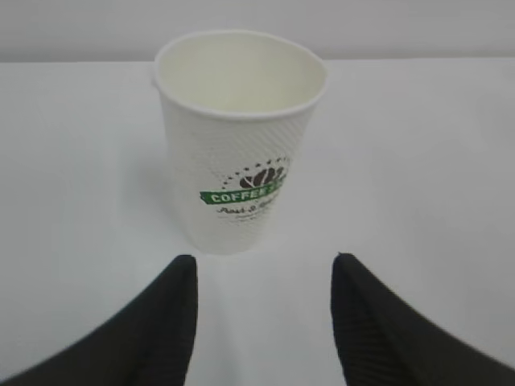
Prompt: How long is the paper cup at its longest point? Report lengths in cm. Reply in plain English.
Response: The true length of the paper cup, not its pixel size, is 11.6 cm.

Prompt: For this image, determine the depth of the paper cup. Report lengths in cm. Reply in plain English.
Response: In camera coordinates, the paper cup has a depth of 24.1 cm.

